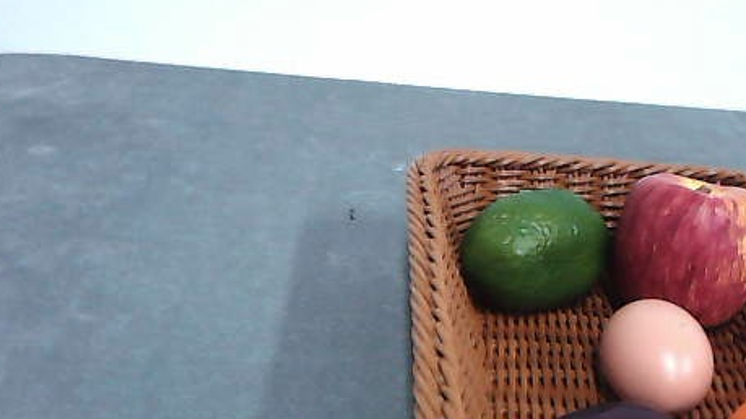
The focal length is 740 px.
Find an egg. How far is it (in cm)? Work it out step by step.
Position in the image: (655, 348)
Endpoints: (601, 337), (712, 370)
Apparent span = √((712 - 601)² + (370 - 337)²) = 116 px
Real span ≈ 4.6 cm
Depth = focal length × real span / apparent span = 740 × 4.6 / 116 = 29.3 cm
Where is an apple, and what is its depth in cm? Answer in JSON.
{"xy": [691, 242], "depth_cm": 33.2}
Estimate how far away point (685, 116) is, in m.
0.72
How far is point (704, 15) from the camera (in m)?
0.69
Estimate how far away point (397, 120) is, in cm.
62.7
